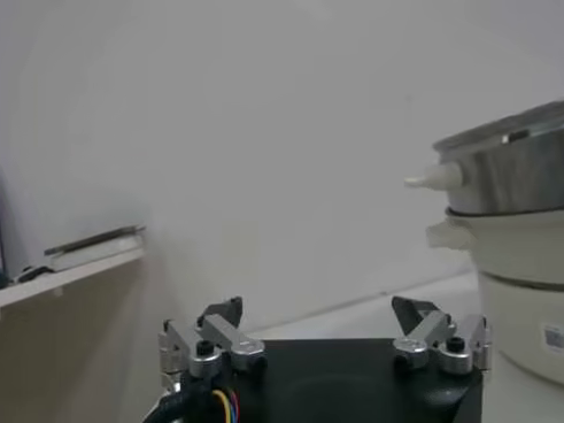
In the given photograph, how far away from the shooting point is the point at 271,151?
68.5 cm

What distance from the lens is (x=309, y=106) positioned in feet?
2.201

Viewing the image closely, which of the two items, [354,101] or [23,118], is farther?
[23,118]

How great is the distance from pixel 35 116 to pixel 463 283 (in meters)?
0.841

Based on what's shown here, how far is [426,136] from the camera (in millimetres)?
648

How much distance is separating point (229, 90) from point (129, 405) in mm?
644

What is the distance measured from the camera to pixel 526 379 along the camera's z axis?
31.9cm

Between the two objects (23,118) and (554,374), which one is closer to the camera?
(554,374)

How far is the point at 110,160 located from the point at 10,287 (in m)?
0.355

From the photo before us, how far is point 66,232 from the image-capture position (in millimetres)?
750

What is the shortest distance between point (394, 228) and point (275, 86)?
0.328 metres

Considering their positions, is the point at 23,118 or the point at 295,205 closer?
the point at 295,205

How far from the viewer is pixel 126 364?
753mm

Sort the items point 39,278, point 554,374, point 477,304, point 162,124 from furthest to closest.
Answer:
point 162,124
point 477,304
point 39,278
point 554,374

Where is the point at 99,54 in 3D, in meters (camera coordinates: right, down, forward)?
(-0.341, -0.293, 0.721)

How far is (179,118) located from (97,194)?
0.219 metres

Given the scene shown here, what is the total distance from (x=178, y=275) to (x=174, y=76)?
36.8 cm

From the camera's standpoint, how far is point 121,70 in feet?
2.350

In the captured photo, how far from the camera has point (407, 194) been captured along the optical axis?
0.658 m

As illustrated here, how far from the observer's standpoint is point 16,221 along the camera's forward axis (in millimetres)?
767

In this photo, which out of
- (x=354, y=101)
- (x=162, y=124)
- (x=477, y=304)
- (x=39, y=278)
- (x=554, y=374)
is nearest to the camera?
(x=554, y=374)

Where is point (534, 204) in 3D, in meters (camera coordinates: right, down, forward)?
(0.182, -0.005, 0.264)

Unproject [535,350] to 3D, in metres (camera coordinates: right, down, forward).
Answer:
(0.204, 0.111, 0.292)
